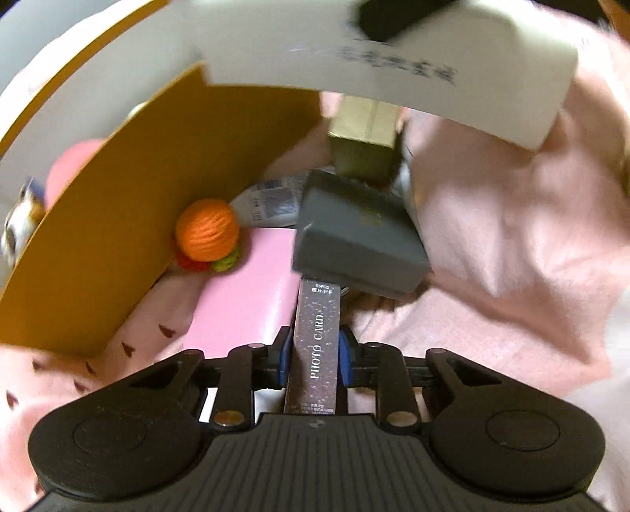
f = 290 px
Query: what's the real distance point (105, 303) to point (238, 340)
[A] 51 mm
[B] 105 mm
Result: [B] 105 mm
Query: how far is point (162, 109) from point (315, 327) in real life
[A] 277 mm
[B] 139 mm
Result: [B] 139 mm
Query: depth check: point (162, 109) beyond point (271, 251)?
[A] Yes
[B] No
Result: [B] No
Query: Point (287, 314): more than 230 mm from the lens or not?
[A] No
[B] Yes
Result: [A] No
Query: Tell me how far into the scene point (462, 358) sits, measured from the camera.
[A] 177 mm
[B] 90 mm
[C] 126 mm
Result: [B] 90 mm
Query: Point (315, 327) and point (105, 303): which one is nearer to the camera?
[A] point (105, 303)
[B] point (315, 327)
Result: [B] point (315, 327)
